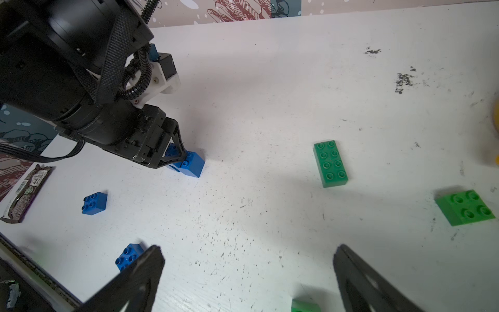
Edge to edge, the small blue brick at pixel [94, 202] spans 40 mm.
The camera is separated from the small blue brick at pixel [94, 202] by 336 mm.
